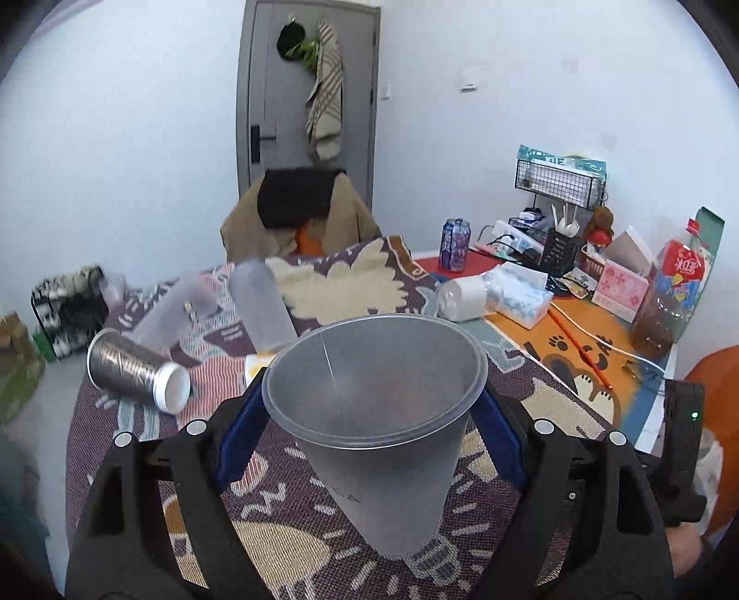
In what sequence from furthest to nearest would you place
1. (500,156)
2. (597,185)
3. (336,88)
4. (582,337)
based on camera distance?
(336,88) > (500,156) > (597,185) > (582,337)

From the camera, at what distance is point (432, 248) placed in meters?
1.477

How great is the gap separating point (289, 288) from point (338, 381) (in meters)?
0.416

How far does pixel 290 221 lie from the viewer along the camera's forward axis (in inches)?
38.92

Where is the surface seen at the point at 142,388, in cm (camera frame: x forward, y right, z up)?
(23.0, -25.4, -10.4)

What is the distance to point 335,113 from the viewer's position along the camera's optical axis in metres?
1.371

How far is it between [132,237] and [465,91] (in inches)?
77.08

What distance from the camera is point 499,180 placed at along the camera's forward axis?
978 mm

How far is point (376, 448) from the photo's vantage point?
0.248 feet

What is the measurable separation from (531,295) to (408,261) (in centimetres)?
28.5

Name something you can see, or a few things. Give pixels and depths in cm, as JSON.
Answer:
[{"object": "frosted grey cup", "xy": [377, 416], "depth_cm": 13.8}, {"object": "silver cup", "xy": [134, 369], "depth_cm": 23.3}, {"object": "paper roll", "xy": [462, 296], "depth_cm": 42.4}, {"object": "patterned woven cloth", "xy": [287, 513], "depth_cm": 19.0}, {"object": "tissue pack", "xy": [520, 296], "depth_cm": 45.3}, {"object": "tabletop", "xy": [570, 363], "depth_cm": 37.5}]

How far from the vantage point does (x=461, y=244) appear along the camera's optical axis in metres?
0.597

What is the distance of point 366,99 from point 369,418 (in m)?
1.945

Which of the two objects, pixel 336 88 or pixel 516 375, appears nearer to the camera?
pixel 516 375

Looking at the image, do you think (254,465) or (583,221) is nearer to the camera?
(254,465)

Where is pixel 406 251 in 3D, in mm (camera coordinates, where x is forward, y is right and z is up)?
(636, 83, 102)

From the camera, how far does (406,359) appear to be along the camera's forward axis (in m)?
0.132

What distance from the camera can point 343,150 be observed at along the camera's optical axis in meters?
1.658
